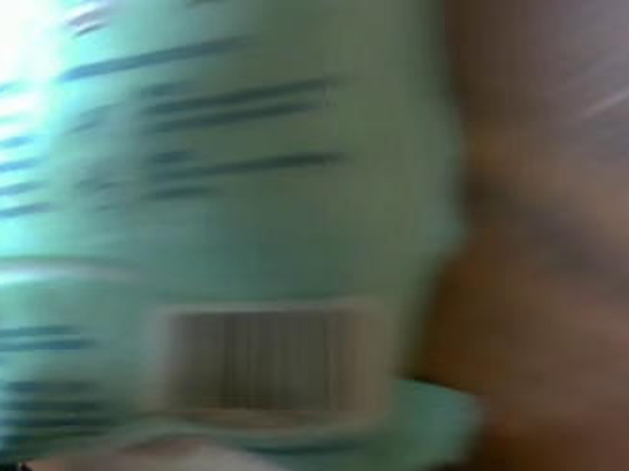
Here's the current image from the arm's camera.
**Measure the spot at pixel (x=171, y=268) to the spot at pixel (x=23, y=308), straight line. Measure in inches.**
A straight line from the spot at pixel (x=171, y=268) to the spot at pixel (x=23, y=308) would be 0.8 in long.

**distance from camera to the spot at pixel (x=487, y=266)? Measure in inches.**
The image puts the spot at pixel (x=487, y=266) at a depth of 3.5 in.

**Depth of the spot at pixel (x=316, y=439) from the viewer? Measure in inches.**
The scene depth at the spot at pixel (x=316, y=439) is 3.0 in.

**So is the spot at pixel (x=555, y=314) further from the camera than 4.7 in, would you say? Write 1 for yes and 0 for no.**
0

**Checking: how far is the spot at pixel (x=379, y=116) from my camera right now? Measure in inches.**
The image puts the spot at pixel (x=379, y=116) at a depth of 2.9 in.

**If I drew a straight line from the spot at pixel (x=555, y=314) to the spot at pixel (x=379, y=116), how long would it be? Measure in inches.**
The segment joining the spot at pixel (x=555, y=314) and the spot at pixel (x=379, y=116) has a length of 1.5 in.

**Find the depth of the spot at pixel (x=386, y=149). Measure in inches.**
Seen from the camera, the spot at pixel (x=386, y=149) lies at a depth of 2.9 in.

